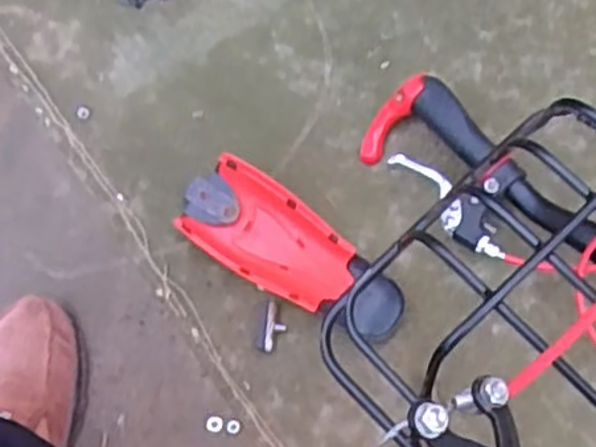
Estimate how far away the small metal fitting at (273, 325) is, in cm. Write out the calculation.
Opposite edges: (275, 298), (265, 353)
True size ≈ 4.7 cm
Size in pixels = sqrt((275 - 265)^2 + (353 - 298)^2) = 56 px
Focal length ≈ 840 px
Depth = focal length * true size / size in pixels = 840 * 4.7 / 56 = 70.5 cm
